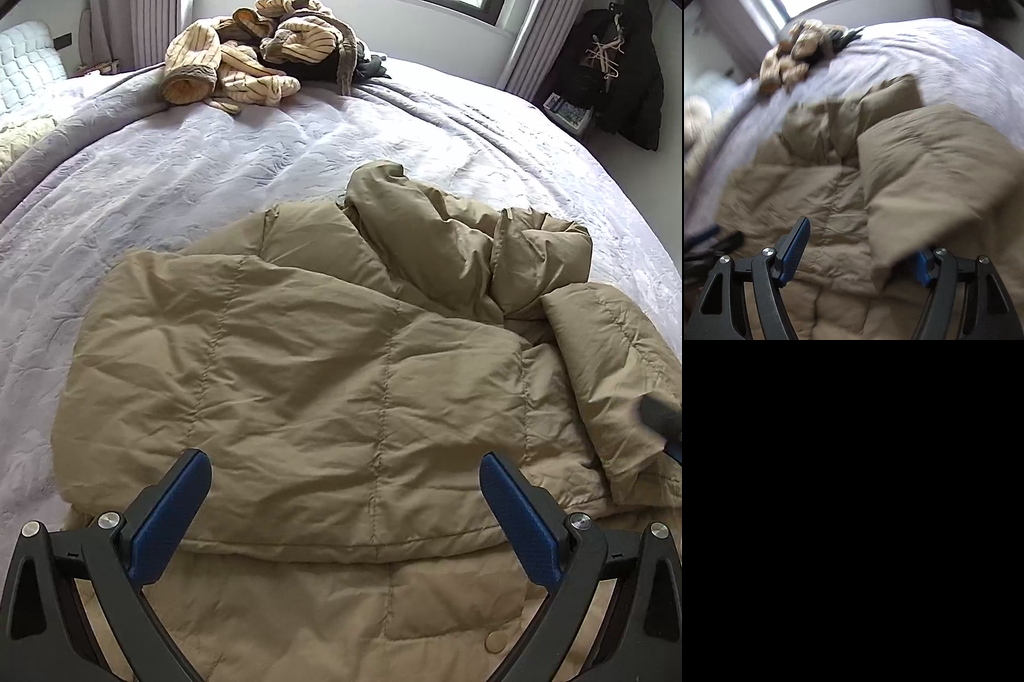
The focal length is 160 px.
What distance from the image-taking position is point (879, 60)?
1.335ft

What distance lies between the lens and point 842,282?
0.12 metres

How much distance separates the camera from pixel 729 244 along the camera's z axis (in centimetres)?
16.3

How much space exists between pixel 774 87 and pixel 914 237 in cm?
77.4

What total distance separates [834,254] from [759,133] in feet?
1.55

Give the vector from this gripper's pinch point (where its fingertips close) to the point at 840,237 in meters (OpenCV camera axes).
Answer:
(-0.014, 0.022, 0.020)

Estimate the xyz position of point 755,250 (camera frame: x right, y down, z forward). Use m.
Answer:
(-0.136, 0.107, 0.171)

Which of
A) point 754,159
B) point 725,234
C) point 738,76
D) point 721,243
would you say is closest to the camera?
point 721,243

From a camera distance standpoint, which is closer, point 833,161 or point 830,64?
point 833,161

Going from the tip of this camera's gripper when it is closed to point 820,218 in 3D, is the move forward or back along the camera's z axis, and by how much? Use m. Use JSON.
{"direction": "forward", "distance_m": 0.037}

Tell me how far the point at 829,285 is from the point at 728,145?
0.70 meters

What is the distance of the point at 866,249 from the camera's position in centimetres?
13.3

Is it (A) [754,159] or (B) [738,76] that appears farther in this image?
(B) [738,76]

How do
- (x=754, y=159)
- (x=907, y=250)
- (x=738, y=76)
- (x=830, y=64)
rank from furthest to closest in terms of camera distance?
1. (x=738, y=76)
2. (x=830, y=64)
3. (x=754, y=159)
4. (x=907, y=250)

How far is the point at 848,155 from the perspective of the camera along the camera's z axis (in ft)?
0.67

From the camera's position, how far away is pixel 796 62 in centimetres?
55.4

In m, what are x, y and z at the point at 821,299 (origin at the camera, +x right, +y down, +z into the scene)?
(-0.032, 0.127, 0.119)

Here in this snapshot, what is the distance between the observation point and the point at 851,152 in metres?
0.20

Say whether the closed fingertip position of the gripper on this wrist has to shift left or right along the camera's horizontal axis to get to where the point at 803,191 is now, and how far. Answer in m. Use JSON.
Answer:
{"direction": "left", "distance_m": 0.063}

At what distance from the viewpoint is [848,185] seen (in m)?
0.18

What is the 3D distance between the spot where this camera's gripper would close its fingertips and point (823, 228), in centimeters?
4.6

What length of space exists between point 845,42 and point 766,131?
51.9cm

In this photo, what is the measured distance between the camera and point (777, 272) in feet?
0.19

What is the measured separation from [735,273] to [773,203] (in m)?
0.15

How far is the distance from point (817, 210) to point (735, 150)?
52.9cm

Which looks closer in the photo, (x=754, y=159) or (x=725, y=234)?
(x=725, y=234)

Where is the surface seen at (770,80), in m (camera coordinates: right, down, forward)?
(-0.365, -0.402, 0.563)
